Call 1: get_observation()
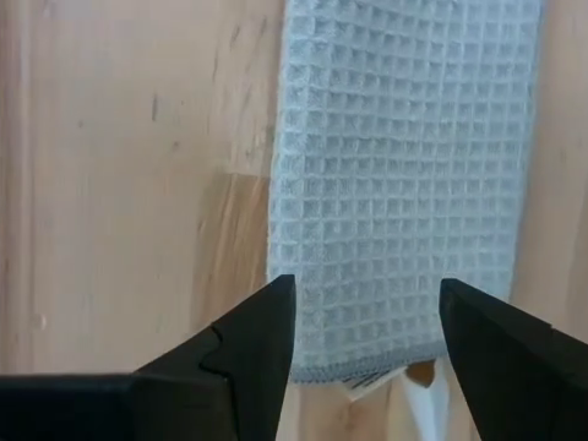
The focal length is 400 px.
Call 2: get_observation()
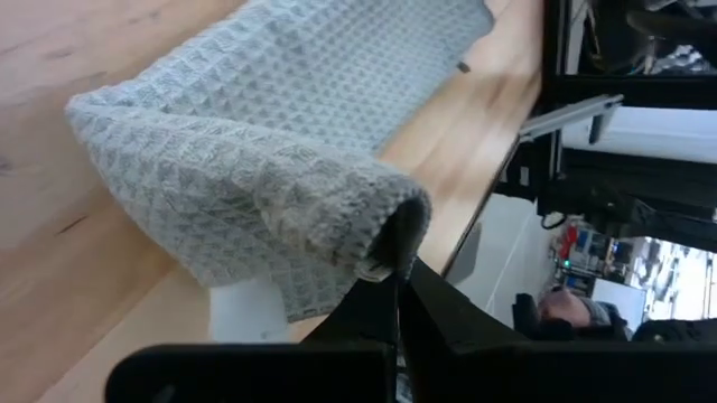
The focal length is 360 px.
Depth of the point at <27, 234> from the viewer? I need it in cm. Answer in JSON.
{"value_cm": 10.7}

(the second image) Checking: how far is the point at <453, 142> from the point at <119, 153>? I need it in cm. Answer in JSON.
{"value_cm": 28.6}

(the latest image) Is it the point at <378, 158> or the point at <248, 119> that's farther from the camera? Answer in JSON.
{"value": "point at <378, 158>"}

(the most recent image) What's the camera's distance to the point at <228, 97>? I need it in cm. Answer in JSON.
{"value_cm": 14.2}

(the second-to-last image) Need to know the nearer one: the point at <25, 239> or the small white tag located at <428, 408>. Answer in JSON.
{"value": "point at <25, 239>"}

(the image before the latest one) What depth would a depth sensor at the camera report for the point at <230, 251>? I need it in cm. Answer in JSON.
{"value_cm": 14.6}

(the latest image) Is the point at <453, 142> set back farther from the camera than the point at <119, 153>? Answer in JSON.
{"value": true}

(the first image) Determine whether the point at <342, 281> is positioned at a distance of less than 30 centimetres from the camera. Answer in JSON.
{"value": true}

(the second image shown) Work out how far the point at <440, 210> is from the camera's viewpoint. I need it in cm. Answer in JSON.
{"value_cm": 34.7}

